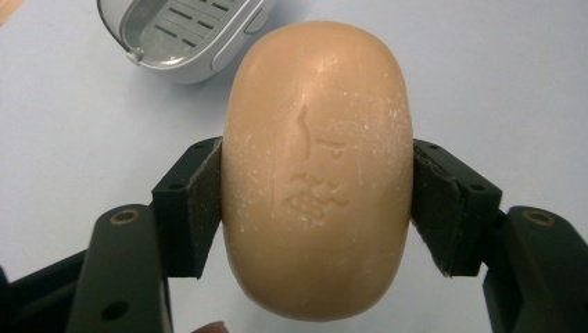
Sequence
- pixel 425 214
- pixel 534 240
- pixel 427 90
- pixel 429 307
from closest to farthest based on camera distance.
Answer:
pixel 534 240 → pixel 425 214 → pixel 429 307 → pixel 427 90

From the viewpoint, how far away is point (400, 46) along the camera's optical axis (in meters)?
0.232

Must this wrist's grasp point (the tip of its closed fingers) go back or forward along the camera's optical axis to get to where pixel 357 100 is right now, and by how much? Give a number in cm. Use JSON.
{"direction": "back", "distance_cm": 3.1}

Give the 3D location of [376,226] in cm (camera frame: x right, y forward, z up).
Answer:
(2.1, 7.7, -1.5)

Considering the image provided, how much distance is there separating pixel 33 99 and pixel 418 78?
0.301 meters

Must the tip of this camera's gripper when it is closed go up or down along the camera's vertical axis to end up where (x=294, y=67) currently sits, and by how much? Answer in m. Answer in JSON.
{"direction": "up", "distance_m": 0.021}

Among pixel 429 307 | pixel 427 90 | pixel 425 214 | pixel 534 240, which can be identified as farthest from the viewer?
pixel 427 90

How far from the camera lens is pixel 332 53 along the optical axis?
0.078m

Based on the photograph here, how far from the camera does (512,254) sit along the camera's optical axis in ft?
0.207

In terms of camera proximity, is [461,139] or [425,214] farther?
[461,139]

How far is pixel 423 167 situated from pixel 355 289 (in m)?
0.040

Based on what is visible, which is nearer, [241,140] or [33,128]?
[241,140]

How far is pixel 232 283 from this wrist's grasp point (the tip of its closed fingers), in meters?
0.138

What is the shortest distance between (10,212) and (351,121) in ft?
0.886

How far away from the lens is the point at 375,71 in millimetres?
79

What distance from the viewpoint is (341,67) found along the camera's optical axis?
0.077m

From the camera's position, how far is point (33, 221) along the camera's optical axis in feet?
0.717

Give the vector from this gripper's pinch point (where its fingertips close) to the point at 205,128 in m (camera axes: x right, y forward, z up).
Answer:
(-0.071, 0.119, 0.024)

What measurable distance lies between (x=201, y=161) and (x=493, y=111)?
0.733 ft

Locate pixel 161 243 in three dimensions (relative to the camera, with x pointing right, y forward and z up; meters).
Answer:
(-0.030, 0.068, -0.017)

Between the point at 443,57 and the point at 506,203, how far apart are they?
0.116 meters

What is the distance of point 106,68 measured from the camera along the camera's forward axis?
240 millimetres

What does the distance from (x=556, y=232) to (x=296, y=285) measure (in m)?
0.060

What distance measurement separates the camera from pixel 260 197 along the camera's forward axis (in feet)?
0.252

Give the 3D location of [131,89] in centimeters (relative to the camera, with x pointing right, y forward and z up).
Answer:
(-12.8, 23.5, 6.1)

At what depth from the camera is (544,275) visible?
0.053 meters

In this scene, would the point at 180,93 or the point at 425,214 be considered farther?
the point at 180,93
